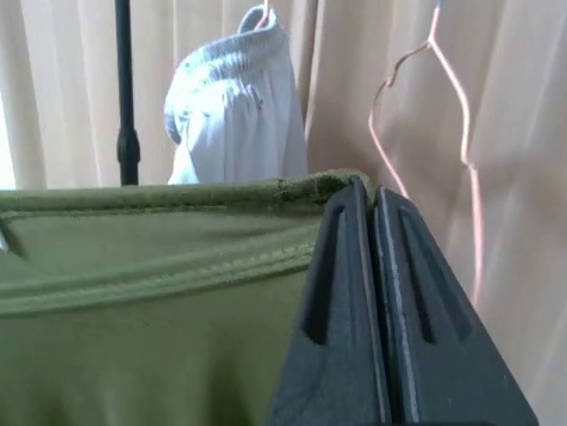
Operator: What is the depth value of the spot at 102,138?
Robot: 104.6cm.
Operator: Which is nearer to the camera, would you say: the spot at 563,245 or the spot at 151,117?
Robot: The spot at 563,245.
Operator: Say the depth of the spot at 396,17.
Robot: 59.7cm.
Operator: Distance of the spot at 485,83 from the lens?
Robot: 54.6cm.
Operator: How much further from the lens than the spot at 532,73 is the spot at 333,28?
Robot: 12.7cm.
